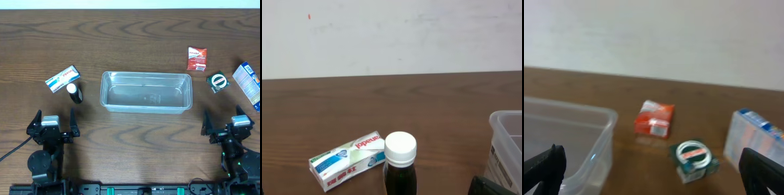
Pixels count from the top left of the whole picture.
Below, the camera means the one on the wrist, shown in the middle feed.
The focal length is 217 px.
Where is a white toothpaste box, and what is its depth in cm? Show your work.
Position in the image: (348, 162)
Edges: (342, 145), (356, 174)
Apparent span = √((356 - 342)² + (174 - 145)²) = 32 px
Actual span ≈ 4.6 cm
Distance from the camera = focal length · actual span / apparent span = 217 · 4.6 / 32 = 31.2 cm
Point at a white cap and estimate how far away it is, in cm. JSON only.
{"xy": [400, 148], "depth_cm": 19.3}
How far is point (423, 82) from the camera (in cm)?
56.4
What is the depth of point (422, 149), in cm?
35.1
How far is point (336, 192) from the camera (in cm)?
29.1
